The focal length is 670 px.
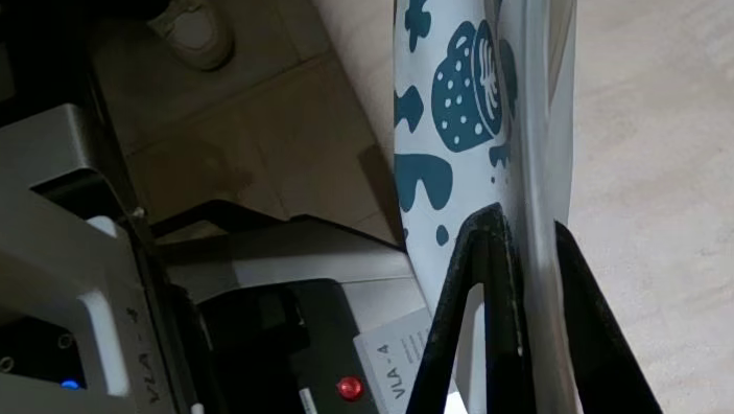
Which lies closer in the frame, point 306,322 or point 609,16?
point 609,16

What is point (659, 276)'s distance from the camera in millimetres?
230

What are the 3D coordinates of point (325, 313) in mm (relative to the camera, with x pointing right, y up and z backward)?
(-46, -125, -799)

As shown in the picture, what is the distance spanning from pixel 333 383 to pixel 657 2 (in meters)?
0.597

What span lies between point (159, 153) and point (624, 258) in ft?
3.671

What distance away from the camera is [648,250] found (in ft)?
0.770

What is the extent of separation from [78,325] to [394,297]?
16.92 inches

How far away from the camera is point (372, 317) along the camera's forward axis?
0.782 m

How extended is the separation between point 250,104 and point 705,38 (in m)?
1.038

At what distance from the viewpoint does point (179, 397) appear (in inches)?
16.66

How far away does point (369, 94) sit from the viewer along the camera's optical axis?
0.300m

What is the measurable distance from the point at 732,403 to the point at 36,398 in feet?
0.891

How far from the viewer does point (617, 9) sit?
0.271 meters

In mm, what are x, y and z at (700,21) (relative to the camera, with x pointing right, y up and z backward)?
(135, 76, -261)

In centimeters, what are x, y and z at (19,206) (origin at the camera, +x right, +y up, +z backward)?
(-16.5, 0.0, -34.7)

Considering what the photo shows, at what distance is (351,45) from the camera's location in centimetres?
31.0

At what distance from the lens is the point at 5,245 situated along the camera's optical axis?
0.322m

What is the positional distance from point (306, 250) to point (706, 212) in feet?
2.067

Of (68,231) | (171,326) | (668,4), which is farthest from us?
(171,326)

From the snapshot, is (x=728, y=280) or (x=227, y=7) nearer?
(x=728, y=280)

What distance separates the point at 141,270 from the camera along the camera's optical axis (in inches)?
18.10

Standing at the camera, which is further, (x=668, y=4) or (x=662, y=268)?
(x=668, y=4)

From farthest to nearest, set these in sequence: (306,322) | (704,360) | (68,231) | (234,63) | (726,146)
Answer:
(234,63) → (306,322) → (68,231) → (726,146) → (704,360)
